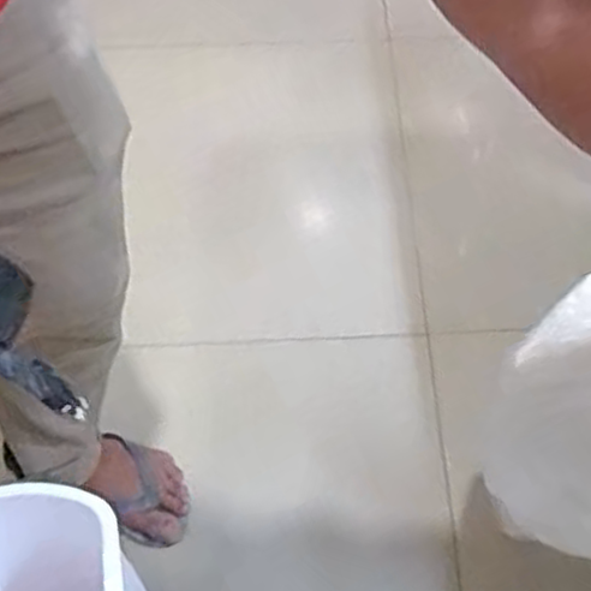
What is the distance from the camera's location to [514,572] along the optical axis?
3.303 feet

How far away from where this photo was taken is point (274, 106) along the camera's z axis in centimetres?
137.7

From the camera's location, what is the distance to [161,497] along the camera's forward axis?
1.057 metres

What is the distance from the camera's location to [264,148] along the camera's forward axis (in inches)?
53.38

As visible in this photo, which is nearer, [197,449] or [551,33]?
[551,33]

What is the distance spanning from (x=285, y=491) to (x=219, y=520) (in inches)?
3.49

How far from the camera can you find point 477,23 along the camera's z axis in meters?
0.377

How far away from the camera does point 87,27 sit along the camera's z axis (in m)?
0.611

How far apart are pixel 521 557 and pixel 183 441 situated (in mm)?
444

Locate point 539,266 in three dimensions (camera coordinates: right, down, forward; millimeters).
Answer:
(428, -51, 1469)

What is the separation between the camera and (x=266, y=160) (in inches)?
53.17

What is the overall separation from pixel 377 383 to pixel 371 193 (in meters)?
0.326

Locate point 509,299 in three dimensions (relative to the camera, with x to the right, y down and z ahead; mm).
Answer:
(388, 8, 1518)

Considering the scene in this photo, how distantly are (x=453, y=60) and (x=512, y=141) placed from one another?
190 millimetres

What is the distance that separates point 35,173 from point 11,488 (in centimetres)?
24.0

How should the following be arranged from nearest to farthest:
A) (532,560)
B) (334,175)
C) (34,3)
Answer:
1. (34,3)
2. (532,560)
3. (334,175)

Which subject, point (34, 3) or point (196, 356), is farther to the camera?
point (196, 356)

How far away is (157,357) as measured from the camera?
1.130 m

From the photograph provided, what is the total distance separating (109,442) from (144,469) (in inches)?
2.15

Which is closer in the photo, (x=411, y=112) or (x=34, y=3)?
(x=34, y=3)

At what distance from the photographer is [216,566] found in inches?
40.38

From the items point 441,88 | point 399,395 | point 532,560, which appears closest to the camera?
point 532,560

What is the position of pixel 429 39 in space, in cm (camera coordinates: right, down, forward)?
(24.7, -47.0, 156.2)
